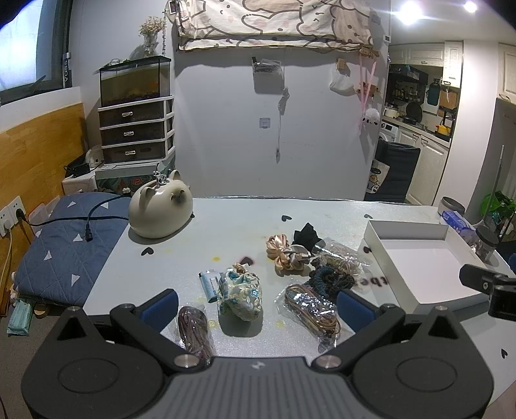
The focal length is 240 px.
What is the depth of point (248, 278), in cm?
39.5
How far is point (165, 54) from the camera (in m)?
0.891
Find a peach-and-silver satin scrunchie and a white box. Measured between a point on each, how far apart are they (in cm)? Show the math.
Peach-and-silver satin scrunchie: at (289, 258), depth ≈ 46.9 cm
White box: at (420, 258), depth ≈ 52.2 cm
Offset across the image ≈ 36.2 cm
Depth offset = 52.2 - 46.9 = 5.3 cm
Straight-line distance = √(offset across the image² + depth offset²) = √(36.2² + 5.3²) = 36.6 cm
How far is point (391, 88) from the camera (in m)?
2.746
